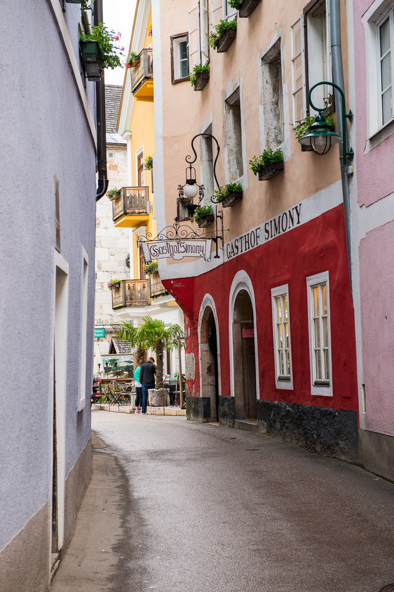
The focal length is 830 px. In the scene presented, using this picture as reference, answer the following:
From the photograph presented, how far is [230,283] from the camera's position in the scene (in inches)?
671

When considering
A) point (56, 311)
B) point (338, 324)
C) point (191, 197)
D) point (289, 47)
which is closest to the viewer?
point (56, 311)

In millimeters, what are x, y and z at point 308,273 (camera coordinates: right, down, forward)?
(1641, -332, 12320)

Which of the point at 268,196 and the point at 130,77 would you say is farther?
the point at 130,77

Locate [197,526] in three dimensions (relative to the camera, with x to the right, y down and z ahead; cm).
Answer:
(0, 201, 728)

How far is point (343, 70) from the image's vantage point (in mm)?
10750

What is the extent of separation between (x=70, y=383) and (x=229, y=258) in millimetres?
10268

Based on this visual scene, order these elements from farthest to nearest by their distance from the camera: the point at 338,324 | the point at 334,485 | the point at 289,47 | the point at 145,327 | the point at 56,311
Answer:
the point at 145,327 → the point at 289,47 → the point at 338,324 → the point at 334,485 → the point at 56,311

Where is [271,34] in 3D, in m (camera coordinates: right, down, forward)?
(1.25, -4.40, 14.05)

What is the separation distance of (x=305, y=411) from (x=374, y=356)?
2.77 metres

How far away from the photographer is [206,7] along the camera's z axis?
1858cm

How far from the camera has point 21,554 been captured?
420cm

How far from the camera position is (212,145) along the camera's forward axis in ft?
61.3

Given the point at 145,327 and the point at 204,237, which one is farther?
the point at 145,327

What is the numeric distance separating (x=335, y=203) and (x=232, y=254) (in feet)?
19.3

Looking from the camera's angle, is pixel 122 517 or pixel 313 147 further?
pixel 313 147

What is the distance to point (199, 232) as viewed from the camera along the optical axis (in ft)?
62.2

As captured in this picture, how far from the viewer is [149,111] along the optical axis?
31750 millimetres

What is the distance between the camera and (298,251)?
41.9 ft

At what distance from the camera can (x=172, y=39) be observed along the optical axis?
68.5ft

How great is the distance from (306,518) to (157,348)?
19909mm

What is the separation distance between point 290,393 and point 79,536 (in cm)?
670

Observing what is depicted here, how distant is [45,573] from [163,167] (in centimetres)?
1596
